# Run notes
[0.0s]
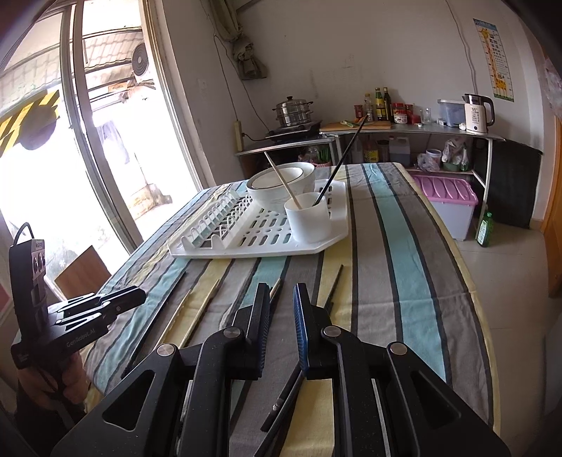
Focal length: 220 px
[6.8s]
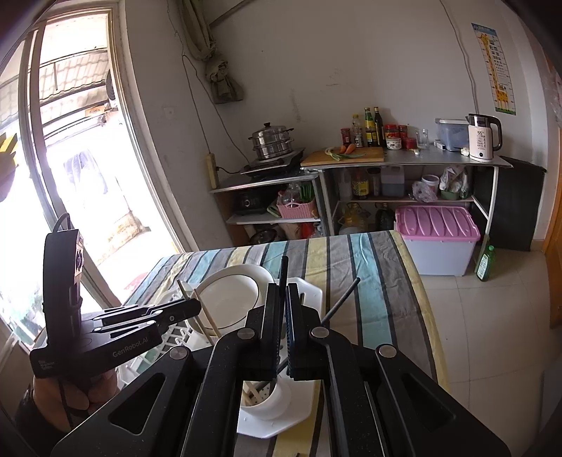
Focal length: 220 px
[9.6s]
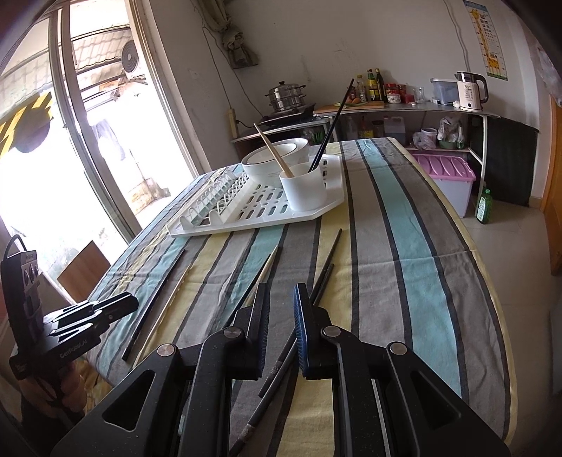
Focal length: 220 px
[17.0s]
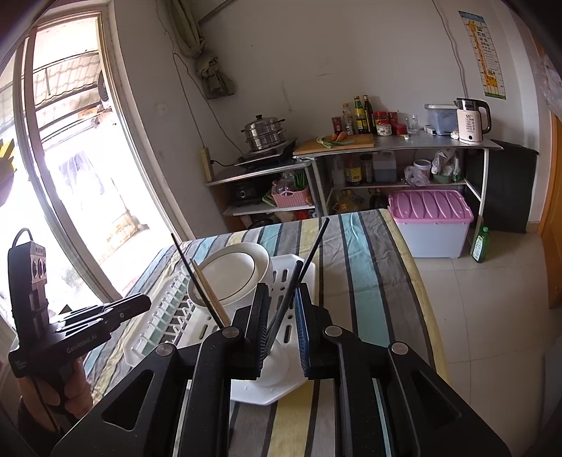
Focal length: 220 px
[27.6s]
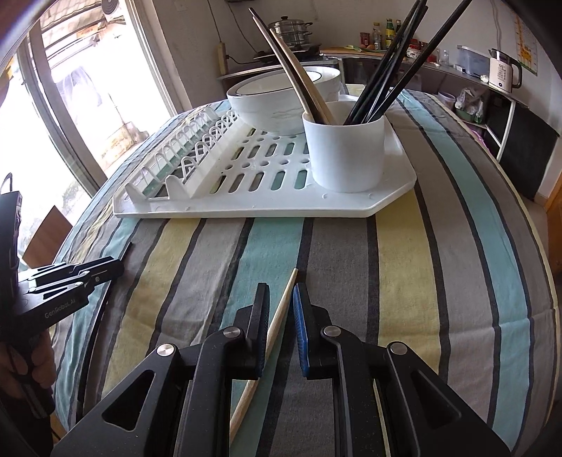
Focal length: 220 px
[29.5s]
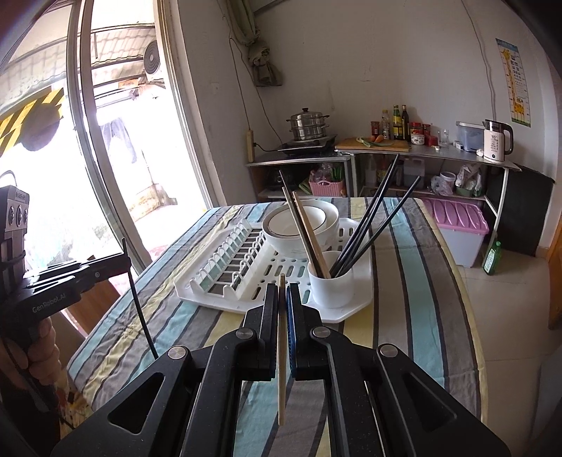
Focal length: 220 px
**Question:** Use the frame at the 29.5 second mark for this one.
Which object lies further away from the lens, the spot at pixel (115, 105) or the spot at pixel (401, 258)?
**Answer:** the spot at pixel (115, 105)

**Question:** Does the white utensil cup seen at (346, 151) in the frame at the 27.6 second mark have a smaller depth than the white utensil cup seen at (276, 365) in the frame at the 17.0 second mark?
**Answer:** yes

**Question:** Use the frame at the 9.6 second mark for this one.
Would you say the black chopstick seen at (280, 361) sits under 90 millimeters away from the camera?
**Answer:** no

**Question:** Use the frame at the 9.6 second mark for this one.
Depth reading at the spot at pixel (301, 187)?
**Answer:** about 317 millimeters

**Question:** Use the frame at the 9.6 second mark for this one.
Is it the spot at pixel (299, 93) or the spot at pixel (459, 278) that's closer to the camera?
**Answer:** the spot at pixel (459, 278)

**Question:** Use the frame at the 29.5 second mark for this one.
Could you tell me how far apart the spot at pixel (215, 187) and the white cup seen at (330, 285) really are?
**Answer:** about 1232 millimeters

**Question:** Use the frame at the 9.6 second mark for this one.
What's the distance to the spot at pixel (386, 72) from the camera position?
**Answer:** about 1061 millimeters

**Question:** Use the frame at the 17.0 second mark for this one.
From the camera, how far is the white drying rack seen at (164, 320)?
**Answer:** about 378 millimeters

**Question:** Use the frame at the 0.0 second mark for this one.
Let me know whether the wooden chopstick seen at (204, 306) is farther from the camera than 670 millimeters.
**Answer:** no

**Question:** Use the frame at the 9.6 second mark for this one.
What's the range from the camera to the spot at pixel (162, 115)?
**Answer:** about 1123 millimeters

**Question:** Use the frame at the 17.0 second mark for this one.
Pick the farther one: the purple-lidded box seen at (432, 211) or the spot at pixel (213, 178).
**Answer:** the spot at pixel (213, 178)

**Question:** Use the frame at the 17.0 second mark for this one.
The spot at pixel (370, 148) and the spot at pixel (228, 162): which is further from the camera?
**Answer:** the spot at pixel (228, 162)

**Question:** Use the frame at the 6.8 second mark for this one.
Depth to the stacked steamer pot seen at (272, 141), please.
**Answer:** about 1195 millimeters

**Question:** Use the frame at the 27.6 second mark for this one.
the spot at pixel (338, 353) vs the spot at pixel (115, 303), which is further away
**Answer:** the spot at pixel (115, 303)

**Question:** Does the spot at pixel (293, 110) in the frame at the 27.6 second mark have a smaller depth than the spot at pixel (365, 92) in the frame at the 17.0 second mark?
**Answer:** yes

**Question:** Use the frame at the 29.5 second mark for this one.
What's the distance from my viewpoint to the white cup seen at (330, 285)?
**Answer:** about 280 millimeters

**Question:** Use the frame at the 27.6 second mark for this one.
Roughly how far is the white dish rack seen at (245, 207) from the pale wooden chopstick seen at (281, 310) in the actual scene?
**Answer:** about 91 millimeters

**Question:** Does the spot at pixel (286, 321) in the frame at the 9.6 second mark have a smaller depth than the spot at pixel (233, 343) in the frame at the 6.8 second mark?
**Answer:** no

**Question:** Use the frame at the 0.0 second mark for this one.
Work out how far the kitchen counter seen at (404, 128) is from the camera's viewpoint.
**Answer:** about 970 millimeters

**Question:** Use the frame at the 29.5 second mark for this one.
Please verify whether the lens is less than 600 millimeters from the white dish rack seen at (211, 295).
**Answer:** yes

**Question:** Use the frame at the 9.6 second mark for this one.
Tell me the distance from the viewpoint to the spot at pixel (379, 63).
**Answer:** about 1041 millimeters

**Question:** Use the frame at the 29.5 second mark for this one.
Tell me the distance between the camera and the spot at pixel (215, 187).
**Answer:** about 1346 millimeters

